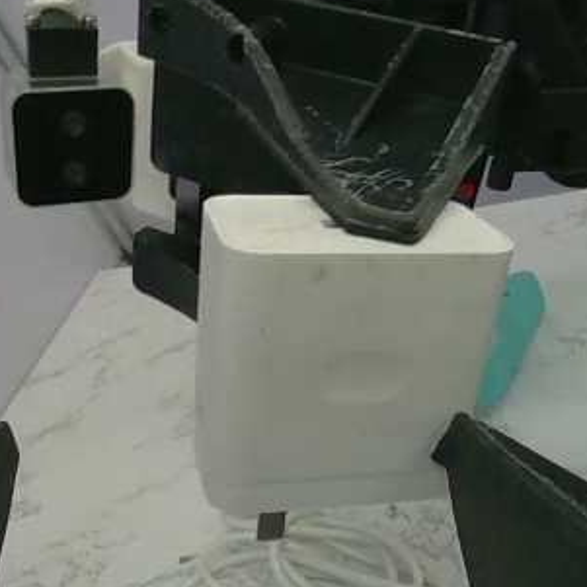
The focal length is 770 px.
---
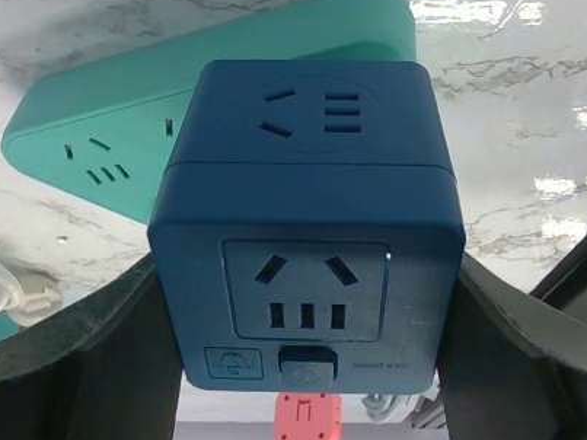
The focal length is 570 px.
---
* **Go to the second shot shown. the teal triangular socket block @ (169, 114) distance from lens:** 18.4 centimetres
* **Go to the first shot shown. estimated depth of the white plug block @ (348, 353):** 13.8 centimetres
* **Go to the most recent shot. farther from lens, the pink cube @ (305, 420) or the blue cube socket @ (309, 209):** the pink cube
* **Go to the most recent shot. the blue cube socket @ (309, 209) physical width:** 5.6 centimetres
